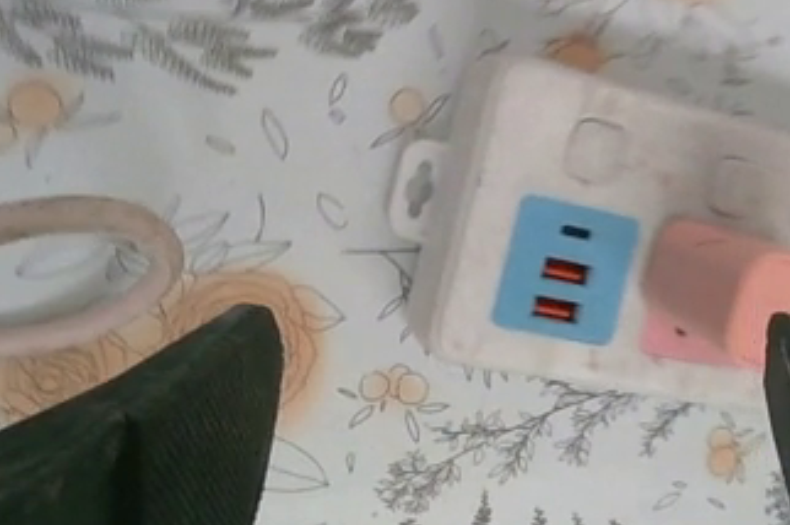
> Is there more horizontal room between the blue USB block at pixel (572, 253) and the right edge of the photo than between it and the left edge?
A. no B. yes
A. no
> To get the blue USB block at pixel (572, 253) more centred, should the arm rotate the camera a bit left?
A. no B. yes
A. no
